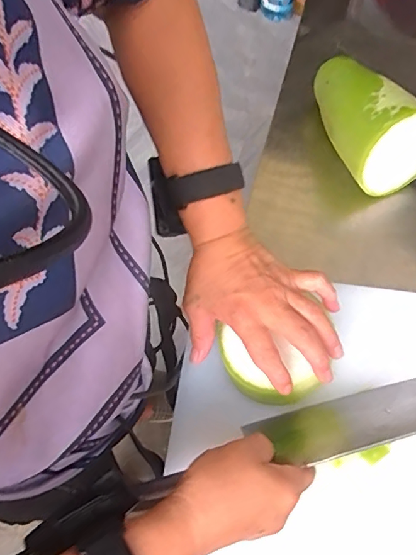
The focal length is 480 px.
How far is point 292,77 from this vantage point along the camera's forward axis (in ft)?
2.135

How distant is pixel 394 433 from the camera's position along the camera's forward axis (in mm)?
352

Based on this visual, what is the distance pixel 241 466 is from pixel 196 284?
0.525 ft

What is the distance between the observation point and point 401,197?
1.860 feet

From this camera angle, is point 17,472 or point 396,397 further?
point 396,397

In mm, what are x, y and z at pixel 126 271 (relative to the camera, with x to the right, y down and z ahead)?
(-52, -2, 317)

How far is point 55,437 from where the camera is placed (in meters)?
0.248

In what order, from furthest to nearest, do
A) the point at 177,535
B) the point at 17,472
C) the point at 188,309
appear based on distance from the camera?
the point at 188,309
the point at 177,535
the point at 17,472

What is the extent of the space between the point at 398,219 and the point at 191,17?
0.323m

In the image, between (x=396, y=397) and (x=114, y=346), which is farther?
(x=396, y=397)

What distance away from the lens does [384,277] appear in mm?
509

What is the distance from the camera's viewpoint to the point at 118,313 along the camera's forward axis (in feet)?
0.997

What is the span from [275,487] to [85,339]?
156 millimetres

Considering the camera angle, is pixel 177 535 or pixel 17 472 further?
pixel 177 535

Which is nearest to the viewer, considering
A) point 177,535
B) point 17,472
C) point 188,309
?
point 17,472

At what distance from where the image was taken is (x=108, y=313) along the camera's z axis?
29.9 centimetres

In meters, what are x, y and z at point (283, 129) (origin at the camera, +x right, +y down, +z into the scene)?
(0.098, -0.184, 0.618)

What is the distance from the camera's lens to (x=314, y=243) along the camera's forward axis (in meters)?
0.551

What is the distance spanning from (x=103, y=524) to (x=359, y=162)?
0.427 m

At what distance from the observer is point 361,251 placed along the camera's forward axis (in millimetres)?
529

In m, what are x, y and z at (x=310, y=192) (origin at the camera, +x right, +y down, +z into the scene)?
(0.126, -0.100, 0.583)

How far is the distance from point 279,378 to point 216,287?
0.091 m

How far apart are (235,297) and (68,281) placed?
0.572 feet
